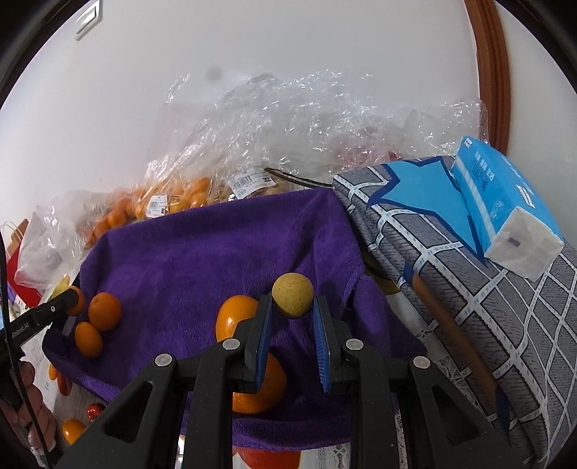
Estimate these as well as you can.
Which of the surface at (165, 129) and the surface at (152, 333) is at the front, depth-wise?
Answer: The surface at (152, 333).
Which of the surface at (360, 302) and the surface at (144, 174) is at the front, depth-wise?
Answer: The surface at (360, 302).
Which of the surface at (289, 67) and the surface at (387, 265) is at the front, depth-wise?
Answer: The surface at (387, 265).
Is the surface at (138, 251) less than 23 in away from where the picture was taken?
Answer: Yes.
